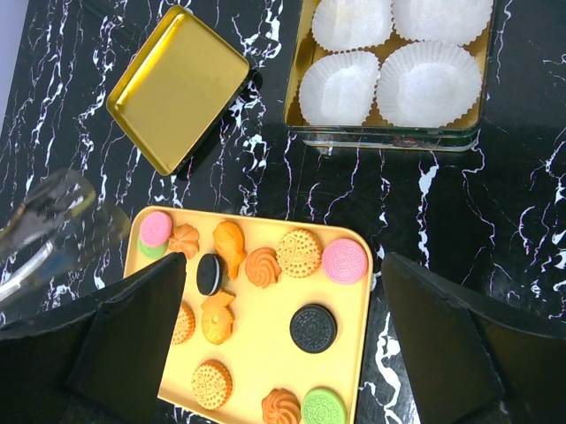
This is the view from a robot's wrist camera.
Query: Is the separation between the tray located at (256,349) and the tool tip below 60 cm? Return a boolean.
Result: true
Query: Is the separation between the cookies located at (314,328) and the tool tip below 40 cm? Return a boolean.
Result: true
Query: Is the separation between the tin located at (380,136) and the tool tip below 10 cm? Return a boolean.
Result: false
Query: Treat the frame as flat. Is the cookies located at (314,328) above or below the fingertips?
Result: below
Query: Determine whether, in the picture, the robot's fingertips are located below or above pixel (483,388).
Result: above
